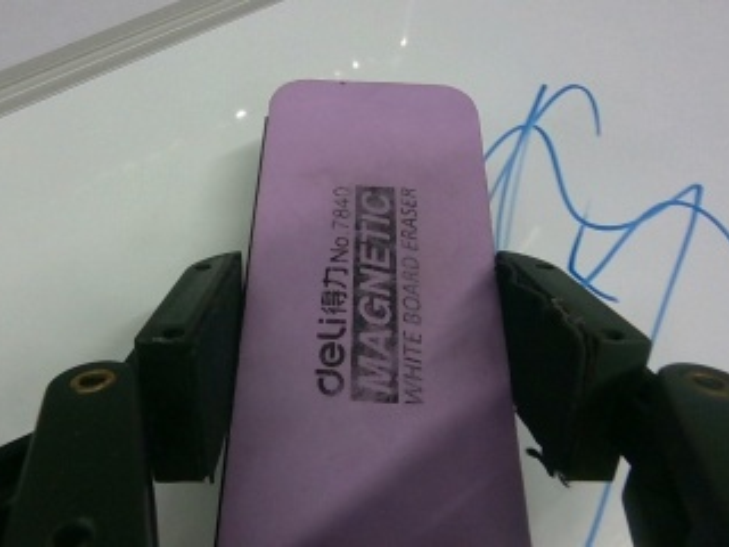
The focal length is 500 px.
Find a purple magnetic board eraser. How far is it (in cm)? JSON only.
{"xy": [372, 450], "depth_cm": 7.8}
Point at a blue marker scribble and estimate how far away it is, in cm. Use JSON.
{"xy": [684, 201], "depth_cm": 14.2}
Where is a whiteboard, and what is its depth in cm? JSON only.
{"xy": [23, 233], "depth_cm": 13.5}
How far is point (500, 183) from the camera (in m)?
0.144
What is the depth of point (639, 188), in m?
0.144
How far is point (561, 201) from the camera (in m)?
0.141
